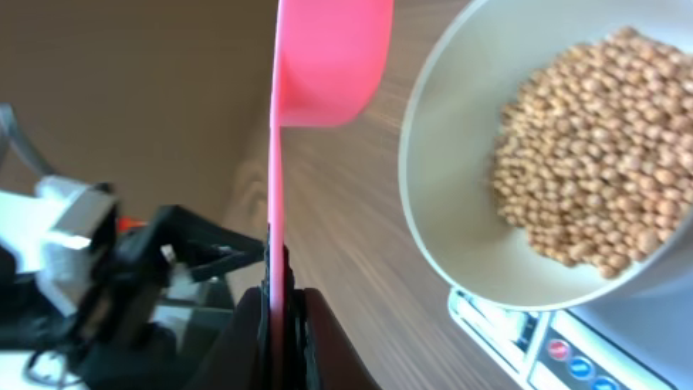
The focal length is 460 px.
the white kitchen scale at pixel (x=645, y=346) L/R - right
the pink scoop at pixel (x=335, y=12) L/R - right
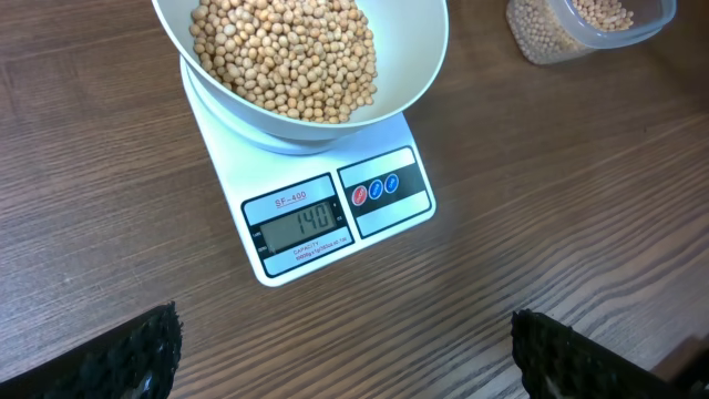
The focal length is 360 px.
the display at pixel (x=301, y=225) L/R - left
the white bowl at pixel (x=407, y=21) L/R - right
